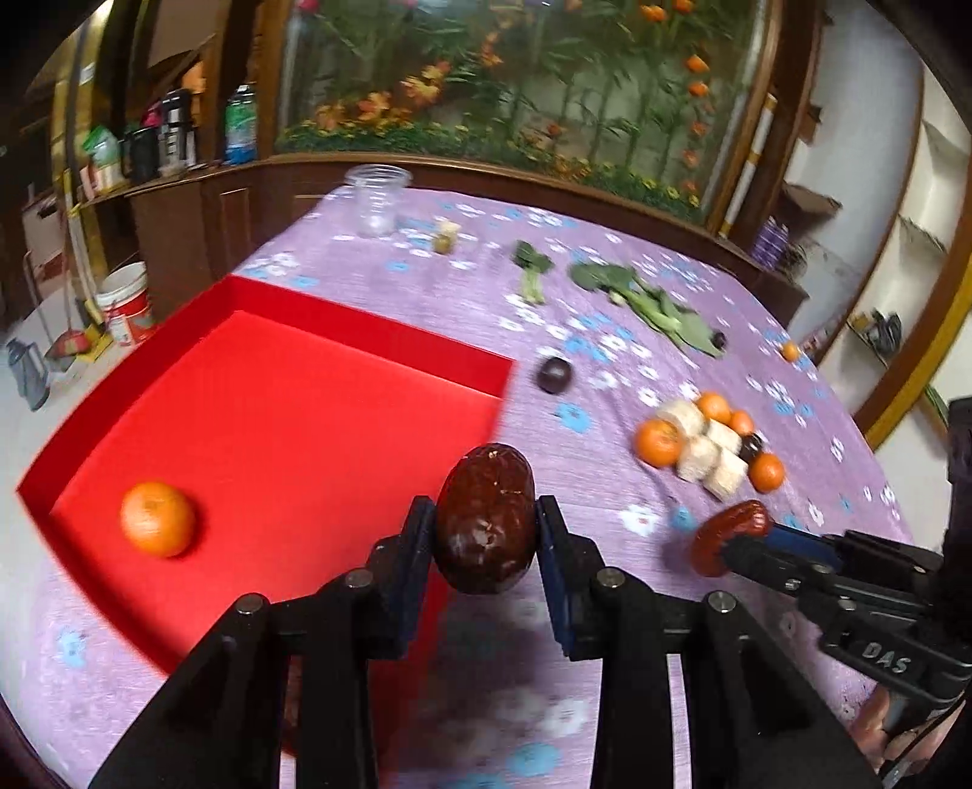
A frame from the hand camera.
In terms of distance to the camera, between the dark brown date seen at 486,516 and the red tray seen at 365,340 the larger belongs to the red tray.
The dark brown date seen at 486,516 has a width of 1.2 in.
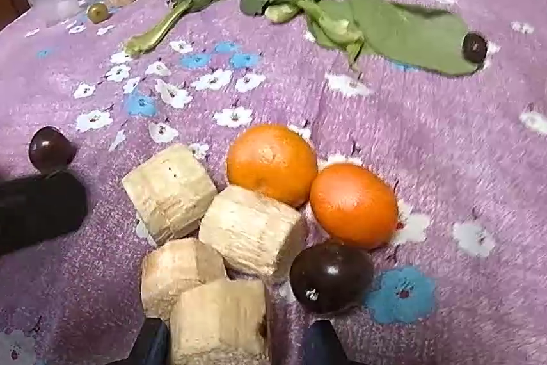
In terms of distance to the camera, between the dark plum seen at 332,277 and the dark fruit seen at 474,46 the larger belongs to the dark fruit.
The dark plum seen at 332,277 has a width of 1.1 in.
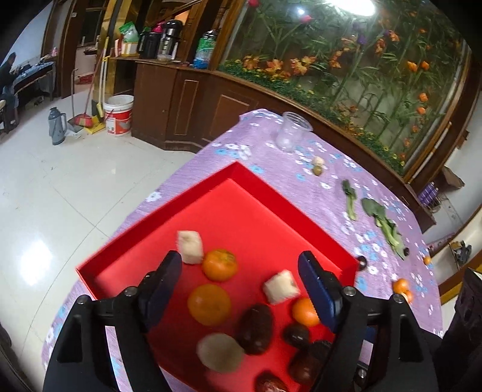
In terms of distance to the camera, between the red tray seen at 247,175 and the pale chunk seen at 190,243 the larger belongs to the red tray.
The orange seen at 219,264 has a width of 1.3 in.
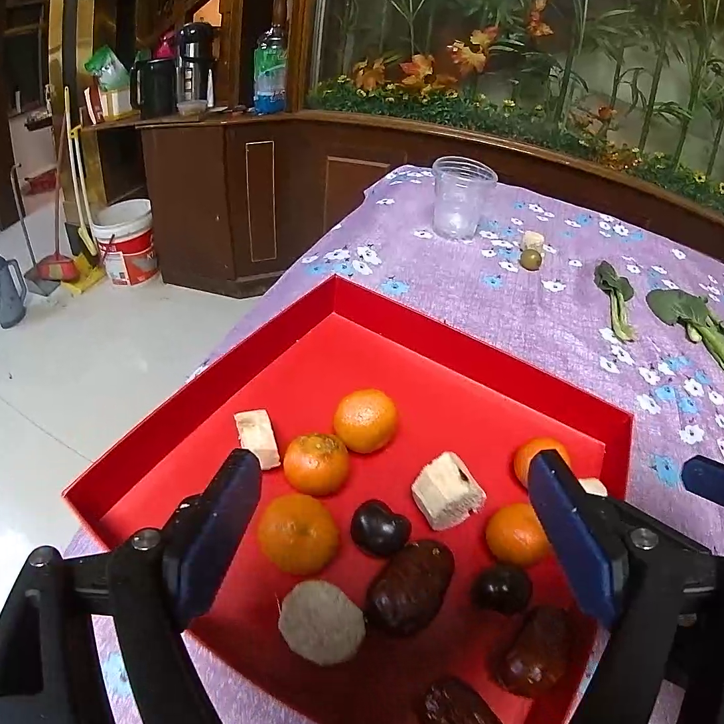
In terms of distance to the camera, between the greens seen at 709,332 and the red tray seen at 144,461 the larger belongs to the greens.
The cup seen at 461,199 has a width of 2.4 in.
